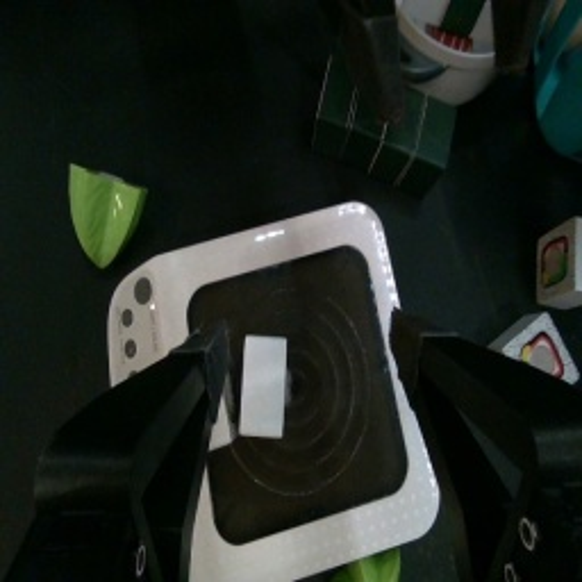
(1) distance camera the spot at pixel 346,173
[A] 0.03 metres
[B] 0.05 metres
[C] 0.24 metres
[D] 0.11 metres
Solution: C
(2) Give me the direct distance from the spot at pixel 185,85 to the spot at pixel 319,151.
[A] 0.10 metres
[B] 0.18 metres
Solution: A
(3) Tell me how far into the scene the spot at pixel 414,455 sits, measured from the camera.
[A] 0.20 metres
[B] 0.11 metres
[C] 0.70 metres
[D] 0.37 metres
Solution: A
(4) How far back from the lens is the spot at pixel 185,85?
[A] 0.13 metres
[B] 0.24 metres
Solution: B
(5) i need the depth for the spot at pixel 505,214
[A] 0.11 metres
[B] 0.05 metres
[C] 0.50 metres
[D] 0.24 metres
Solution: D
